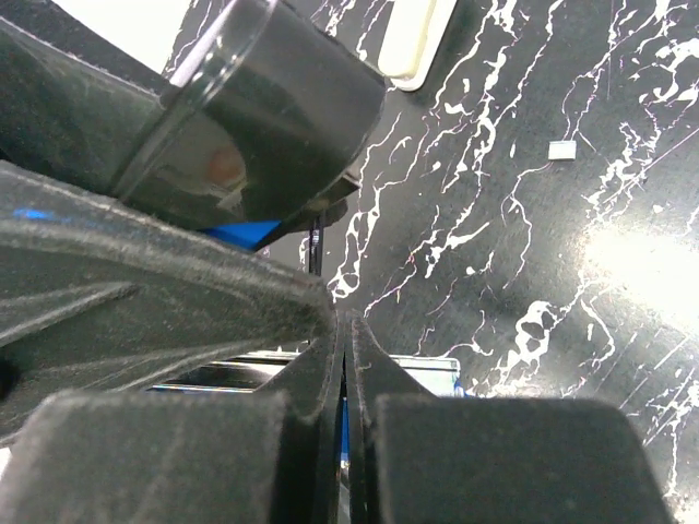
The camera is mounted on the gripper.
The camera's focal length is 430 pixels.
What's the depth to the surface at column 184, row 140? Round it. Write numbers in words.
Six centimetres.

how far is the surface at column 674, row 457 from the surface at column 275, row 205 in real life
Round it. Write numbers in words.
Thirty-one centimetres.

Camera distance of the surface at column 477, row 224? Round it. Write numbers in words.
Thirty-three centimetres.

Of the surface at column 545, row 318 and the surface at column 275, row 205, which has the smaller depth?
The surface at column 275, row 205.

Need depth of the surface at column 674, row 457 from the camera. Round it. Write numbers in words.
Twenty-six centimetres.

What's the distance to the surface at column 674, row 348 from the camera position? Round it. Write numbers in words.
Twenty-six centimetres.

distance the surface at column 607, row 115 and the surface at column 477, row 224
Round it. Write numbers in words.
Eleven centimetres.

